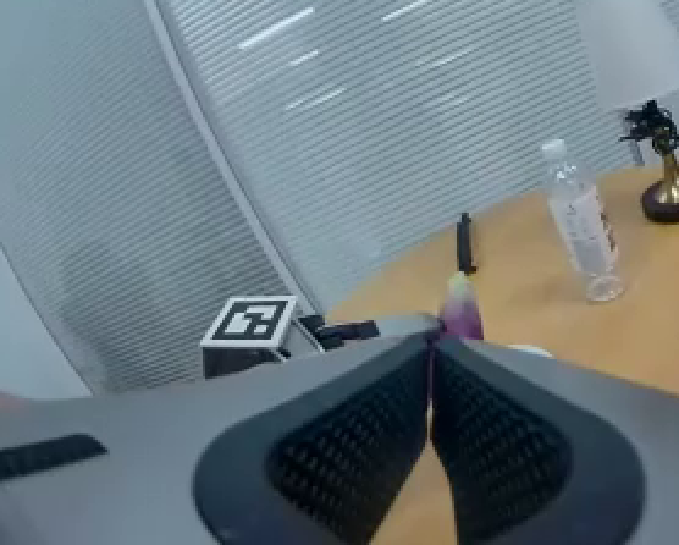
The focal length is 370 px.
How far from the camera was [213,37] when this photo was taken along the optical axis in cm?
86.4

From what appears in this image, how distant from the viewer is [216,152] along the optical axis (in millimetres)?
985

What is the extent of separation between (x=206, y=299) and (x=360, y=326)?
98.1 centimetres

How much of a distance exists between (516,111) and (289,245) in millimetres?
726

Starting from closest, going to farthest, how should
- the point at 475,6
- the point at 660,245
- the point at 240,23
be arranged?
the point at 660,245
the point at 475,6
the point at 240,23

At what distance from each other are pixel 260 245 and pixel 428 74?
26.12 inches

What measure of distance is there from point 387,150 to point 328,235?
0.288 meters

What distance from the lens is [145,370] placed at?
1399 mm

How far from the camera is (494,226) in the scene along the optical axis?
80.4 centimetres

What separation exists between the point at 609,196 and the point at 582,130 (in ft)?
1.062

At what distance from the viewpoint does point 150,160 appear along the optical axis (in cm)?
103.8

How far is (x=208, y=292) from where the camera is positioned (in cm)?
118.8

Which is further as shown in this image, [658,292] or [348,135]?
[348,135]

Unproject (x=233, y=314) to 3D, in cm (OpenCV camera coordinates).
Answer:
(-9.0, 3.6, 32.9)

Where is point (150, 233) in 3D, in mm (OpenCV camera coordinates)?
(-583, -95, 1137)

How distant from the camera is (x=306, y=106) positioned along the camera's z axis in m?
0.898

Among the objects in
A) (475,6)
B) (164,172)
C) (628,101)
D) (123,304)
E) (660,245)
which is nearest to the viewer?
(628,101)

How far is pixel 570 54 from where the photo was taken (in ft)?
2.327

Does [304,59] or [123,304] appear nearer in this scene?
[304,59]

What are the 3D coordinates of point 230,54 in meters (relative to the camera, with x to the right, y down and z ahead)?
(-0.315, -0.547, 0.875)

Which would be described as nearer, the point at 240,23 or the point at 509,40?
the point at 509,40

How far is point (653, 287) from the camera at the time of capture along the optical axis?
37.3cm

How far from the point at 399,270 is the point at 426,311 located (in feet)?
0.780
